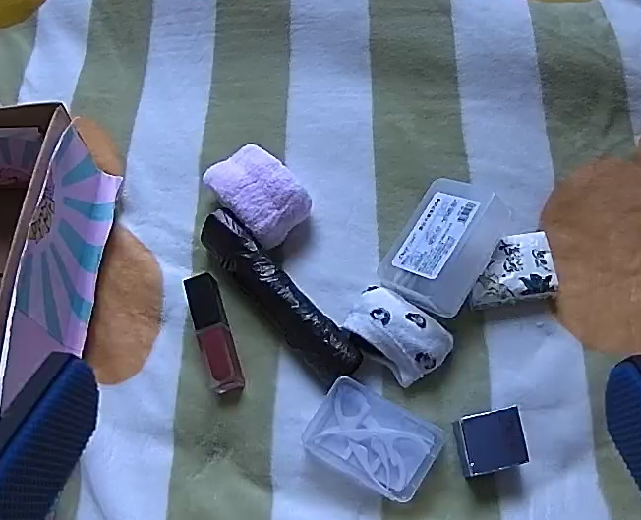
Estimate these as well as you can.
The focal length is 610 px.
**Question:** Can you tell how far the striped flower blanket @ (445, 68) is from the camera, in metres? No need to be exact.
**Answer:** Around 0.45 m.

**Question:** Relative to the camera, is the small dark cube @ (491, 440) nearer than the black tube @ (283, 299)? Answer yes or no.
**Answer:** Yes.

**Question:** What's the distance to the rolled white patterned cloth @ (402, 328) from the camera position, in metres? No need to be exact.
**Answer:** Around 0.37 m.

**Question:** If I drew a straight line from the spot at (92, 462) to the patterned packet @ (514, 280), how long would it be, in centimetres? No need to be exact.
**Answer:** Around 31 cm.

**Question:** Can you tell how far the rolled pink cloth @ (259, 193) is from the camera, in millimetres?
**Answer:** Around 414 mm.

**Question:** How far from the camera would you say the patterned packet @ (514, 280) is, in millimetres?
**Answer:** Around 388 mm.

